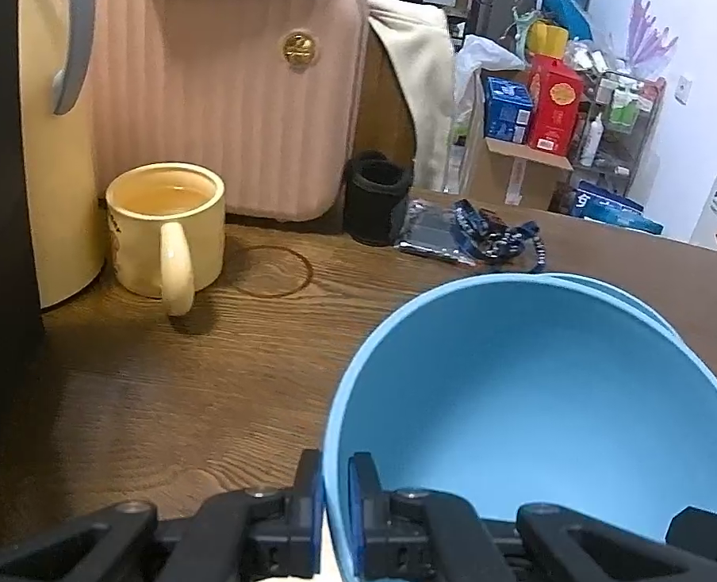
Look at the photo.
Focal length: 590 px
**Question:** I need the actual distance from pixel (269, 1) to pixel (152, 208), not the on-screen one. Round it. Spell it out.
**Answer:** twenty centimetres

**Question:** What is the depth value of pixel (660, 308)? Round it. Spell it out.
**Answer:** fifty-five centimetres

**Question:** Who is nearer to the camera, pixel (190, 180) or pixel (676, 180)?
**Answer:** pixel (190, 180)

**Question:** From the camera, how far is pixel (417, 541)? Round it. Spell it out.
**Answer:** nine centimetres

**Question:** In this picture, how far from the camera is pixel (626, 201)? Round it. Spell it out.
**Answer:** two hundred three centimetres

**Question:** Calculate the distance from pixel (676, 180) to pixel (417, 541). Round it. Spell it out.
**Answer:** two hundred one centimetres

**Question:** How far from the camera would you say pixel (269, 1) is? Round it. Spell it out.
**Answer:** forty-three centimetres

